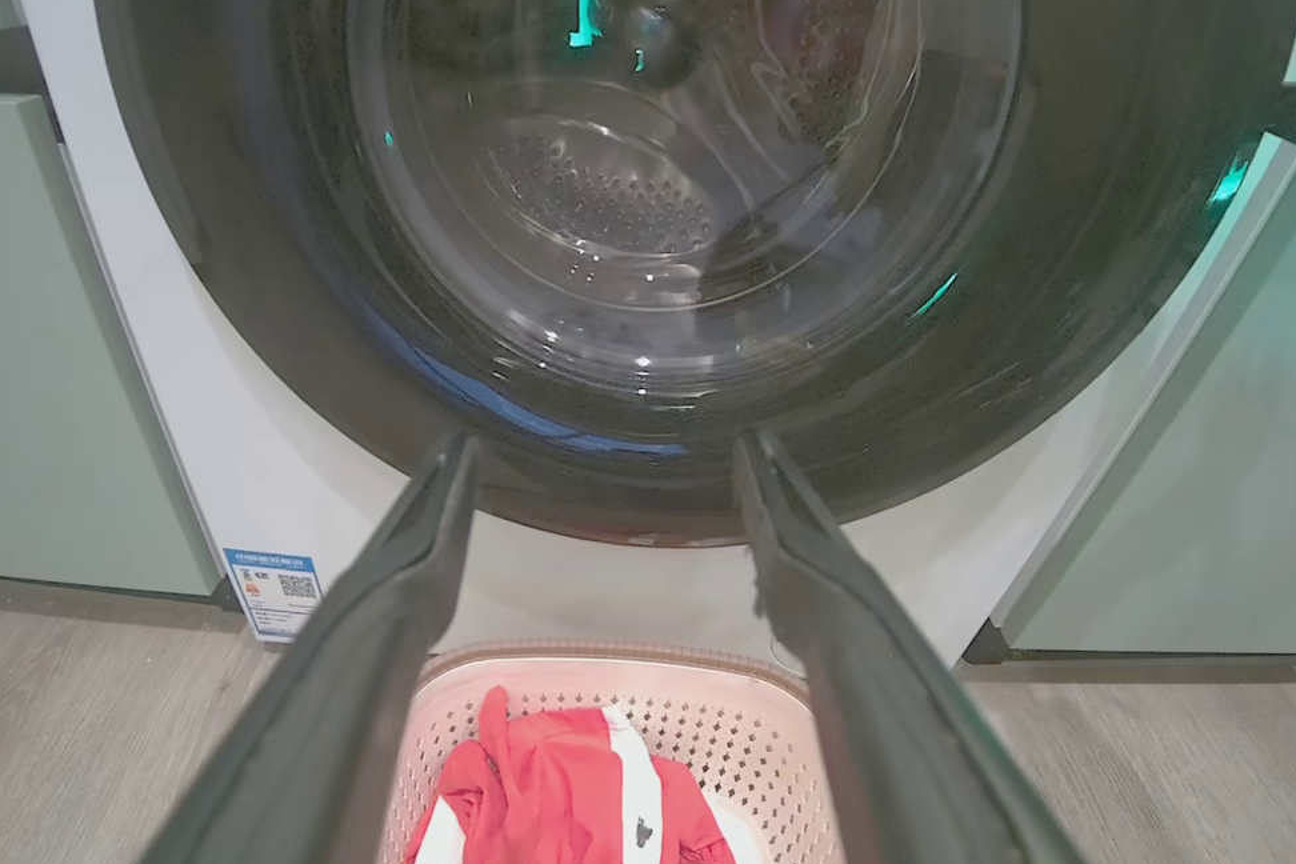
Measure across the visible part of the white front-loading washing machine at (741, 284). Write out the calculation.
True span ≈ 54.6 cm
Edge pixels: (112, 284), (1174, 284)
Span in the image = 1174 - 112 = 1062 px
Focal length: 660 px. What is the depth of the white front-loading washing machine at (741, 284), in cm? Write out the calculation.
Depth = focal length × true span / span in the image = 660 × 54.6 / 1062 = 33.9 cm
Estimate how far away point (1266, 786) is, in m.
0.549
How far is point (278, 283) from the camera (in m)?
0.336
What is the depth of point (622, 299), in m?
0.396
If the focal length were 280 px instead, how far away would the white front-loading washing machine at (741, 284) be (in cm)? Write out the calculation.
Depth = focal length × true span / span in the image = 280 × 54.6 / 1062 = 14.4 cm
